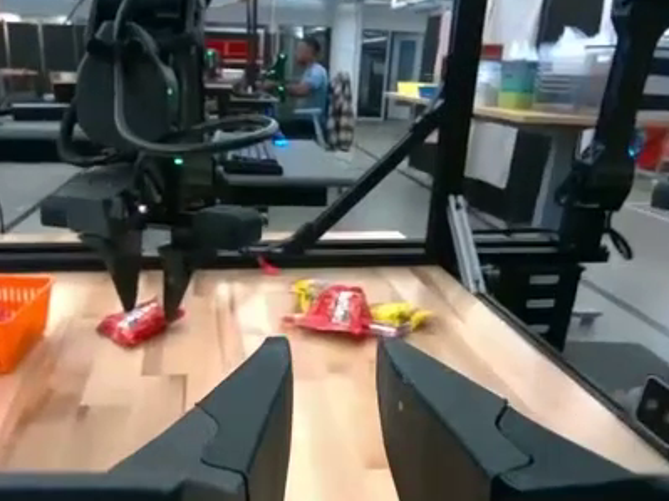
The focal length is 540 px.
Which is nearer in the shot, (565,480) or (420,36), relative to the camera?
(565,480)

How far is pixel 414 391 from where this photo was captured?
8.3cm

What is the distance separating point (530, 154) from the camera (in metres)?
3.941

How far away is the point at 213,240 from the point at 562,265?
2.098ft

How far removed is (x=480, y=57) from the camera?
745mm

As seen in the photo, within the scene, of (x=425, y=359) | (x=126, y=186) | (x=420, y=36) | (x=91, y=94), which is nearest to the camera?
(x=425, y=359)

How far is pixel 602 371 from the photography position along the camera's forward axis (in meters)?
2.350

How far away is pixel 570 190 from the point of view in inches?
34.12

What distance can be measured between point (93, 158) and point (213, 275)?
34.1cm

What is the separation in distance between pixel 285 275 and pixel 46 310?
31.7 cm

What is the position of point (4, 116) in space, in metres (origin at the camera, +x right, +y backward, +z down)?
(-0.704, -1.101, -0.287)

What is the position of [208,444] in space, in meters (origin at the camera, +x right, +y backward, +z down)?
(-0.015, -0.062, 0.023)

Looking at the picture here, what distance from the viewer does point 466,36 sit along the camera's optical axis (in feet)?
2.403

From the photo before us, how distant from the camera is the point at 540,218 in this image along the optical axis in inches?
100.92

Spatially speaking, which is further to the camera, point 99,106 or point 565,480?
point 99,106

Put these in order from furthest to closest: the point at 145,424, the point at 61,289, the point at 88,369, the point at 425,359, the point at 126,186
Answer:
1. the point at 61,289
2. the point at 88,369
3. the point at 145,424
4. the point at 126,186
5. the point at 425,359

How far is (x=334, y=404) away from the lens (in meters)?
0.463

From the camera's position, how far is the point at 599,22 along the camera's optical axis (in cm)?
387.4

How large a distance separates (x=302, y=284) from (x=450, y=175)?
28.0cm

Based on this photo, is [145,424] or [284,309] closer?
[145,424]

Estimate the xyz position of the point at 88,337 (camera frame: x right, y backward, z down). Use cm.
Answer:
(-25.6, -54.1, 9.1)

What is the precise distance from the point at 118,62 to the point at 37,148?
32.13 inches

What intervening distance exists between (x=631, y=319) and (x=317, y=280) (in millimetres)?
2702
